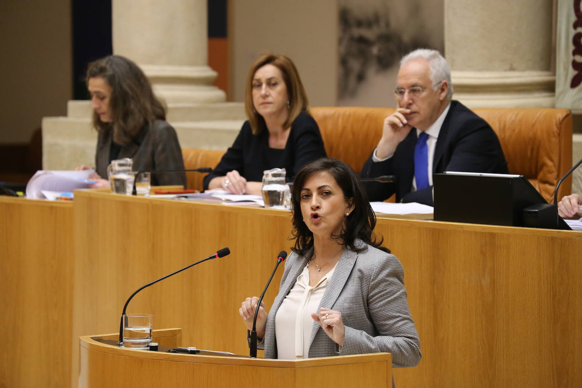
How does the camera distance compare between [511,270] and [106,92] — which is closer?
[511,270]

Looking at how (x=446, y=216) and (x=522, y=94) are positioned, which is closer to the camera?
(x=446, y=216)

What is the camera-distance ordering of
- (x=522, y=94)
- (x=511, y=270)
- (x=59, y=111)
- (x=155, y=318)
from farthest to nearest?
(x=59, y=111)
(x=522, y=94)
(x=155, y=318)
(x=511, y=270)

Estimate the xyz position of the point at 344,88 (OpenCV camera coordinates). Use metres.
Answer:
(0.53, -1.05, 17.42)

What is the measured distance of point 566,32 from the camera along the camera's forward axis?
9648mm

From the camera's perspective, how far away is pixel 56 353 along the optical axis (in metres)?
8.12

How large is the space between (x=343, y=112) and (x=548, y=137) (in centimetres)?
187

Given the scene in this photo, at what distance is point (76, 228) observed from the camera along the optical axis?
780cm

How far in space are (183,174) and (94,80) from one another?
644 millimetres

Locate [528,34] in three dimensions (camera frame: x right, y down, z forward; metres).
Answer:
(1.36, -0.91, 10.05)

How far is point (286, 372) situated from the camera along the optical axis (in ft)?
13.4

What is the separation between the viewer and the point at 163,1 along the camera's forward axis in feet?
42.9

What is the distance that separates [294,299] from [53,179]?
150 inches

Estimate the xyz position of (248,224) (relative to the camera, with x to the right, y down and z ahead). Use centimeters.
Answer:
(-16, 11, 643)

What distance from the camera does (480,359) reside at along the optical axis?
527 cm

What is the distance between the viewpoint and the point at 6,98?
22.3 metres

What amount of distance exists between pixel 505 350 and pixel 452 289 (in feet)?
1.00

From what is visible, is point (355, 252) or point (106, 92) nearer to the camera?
point (355, 252)

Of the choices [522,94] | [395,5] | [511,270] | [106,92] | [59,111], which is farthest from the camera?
[59,111]

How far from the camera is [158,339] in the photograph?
5.18 m

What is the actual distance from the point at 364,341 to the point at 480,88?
6142 millimetres

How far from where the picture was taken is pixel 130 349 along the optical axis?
441 cm

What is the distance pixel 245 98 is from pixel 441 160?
137 cm
